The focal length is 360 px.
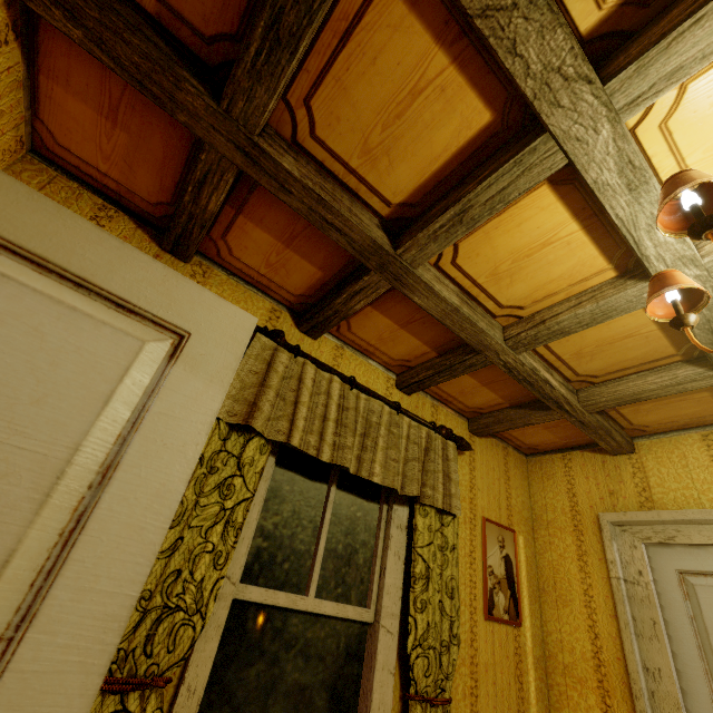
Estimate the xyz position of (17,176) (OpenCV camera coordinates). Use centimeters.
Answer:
(-148, -79, 156)

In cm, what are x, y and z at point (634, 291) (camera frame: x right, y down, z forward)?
(122, -29, 156)

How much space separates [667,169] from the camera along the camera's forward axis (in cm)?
126

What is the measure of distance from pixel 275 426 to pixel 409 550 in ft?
3.91

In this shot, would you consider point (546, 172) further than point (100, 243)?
Yes

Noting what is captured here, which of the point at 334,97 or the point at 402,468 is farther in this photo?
the point at 402,468

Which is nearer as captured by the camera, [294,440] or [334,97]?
[334,97]

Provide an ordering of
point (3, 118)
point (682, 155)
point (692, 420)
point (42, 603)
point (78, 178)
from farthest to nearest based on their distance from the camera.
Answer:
point (692, 420) > point (78, 178) > point (3, 118) > point (682, 155) > point (42, 603)

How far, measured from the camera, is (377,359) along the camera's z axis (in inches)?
100

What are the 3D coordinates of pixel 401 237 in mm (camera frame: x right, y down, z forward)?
(204, -537, 1613)

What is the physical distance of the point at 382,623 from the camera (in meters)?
1.89

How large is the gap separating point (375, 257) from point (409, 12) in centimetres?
82

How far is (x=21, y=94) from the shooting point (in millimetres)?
1388

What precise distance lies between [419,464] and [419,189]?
1545 millimetres

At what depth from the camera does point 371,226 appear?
5.15ft

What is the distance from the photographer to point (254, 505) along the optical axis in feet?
5.54

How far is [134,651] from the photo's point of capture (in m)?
1.20

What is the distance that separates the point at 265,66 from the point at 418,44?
1.57 ft

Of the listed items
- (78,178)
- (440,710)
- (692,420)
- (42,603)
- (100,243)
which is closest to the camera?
(42,603)

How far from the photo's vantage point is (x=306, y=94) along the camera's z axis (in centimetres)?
126

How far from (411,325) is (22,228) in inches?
69.8

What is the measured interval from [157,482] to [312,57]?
4.42ft

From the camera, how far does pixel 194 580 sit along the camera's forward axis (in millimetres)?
1339
